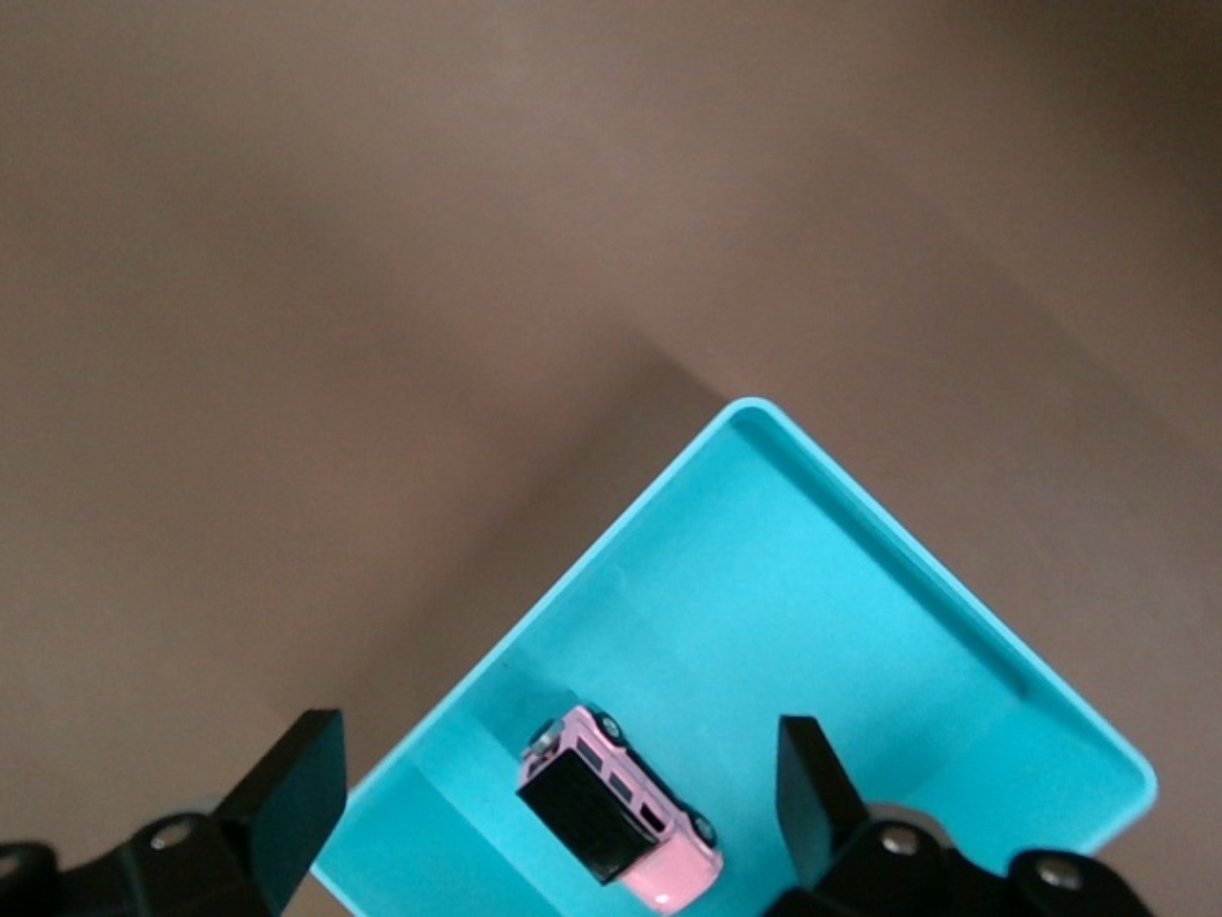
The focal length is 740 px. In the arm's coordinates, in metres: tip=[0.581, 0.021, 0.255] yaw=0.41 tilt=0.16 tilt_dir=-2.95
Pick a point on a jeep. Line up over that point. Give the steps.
Jeep: pixel (623, 824)
Spot straight below the gripper: (661, 530)
Gap right in the picture ≈ -0.017 m
Gap up in the picture ≈ -0.146 m
Picture right, in the arm's axes = (cos(yaw), sin(yaw)) = (cos(0.41), sin(0.41)) = (0.917, 0.399)
Picture up, in the arm's axes = (-sin(yaw), cos(yaw)) = (-0.399, 0.917)
Move = gap right × picture right + gap up × picture up = -0.017 × (0.917, 0.399) + (-0.146) × (-0.399, 0.917) = (0.043, -0.141) m
Target = tip + move = (0.581, 0.021) + (0.043, -0.141) = (0.624, -0.120) m
Length of the move = √(0.043² + (-0.141)²) = 0.147 m
Lined up before moving (within 0.02 m)? 0.147 ≥ 0.02, so no
